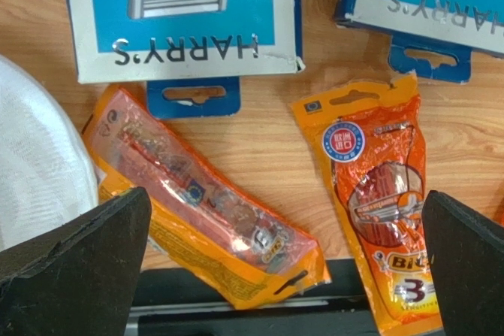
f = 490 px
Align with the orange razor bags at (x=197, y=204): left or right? It's left for the orange razor bags at (x=197, y=204).
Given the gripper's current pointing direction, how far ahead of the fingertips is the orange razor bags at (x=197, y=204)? The orange razor bags at (x=197, y=204) is 2.7 inches ahead.
